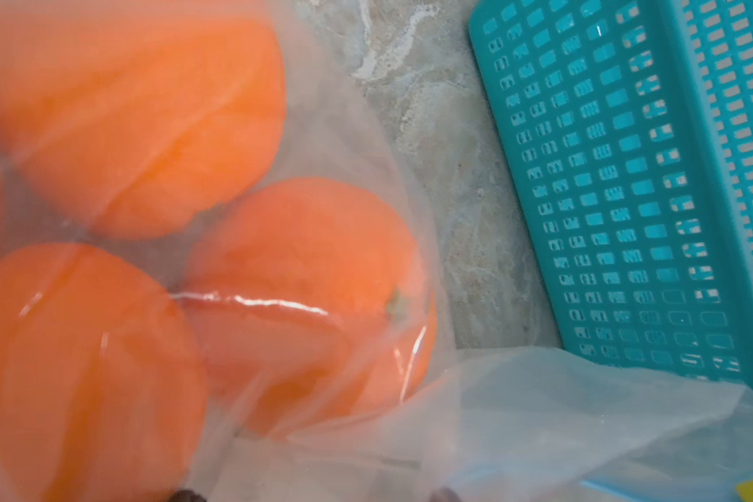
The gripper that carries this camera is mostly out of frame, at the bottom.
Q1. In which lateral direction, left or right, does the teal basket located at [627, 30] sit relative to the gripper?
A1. right

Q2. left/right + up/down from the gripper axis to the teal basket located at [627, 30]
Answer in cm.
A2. 13.8 to the right, 7.9 up

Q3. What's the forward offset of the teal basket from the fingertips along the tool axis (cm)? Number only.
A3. 15.5

